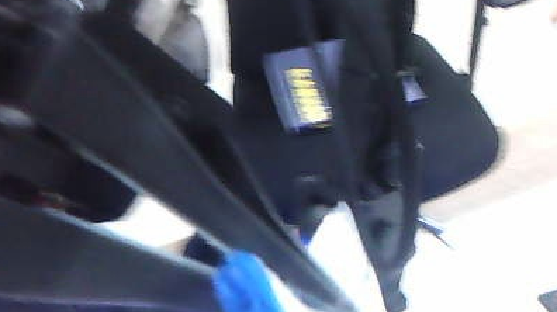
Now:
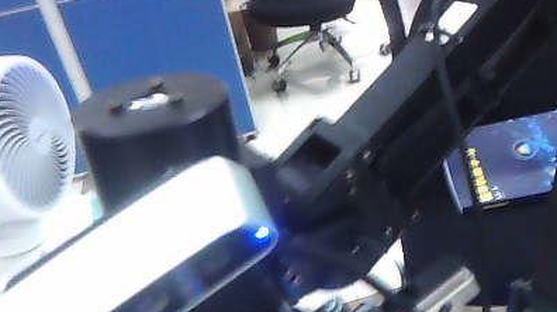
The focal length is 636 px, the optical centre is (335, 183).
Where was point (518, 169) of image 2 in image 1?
hidden
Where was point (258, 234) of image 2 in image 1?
moved
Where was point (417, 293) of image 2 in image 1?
moved
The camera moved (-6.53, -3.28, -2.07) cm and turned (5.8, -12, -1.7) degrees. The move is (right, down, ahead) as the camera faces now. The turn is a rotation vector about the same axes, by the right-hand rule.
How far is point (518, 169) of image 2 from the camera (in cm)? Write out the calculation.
In image 1: hidden, so can't triangulate
Depth ≈ 125.6 cm
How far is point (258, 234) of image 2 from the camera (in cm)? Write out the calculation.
In image 1: it moved, so can't triangulate
Depth ≈ 17.9 cm
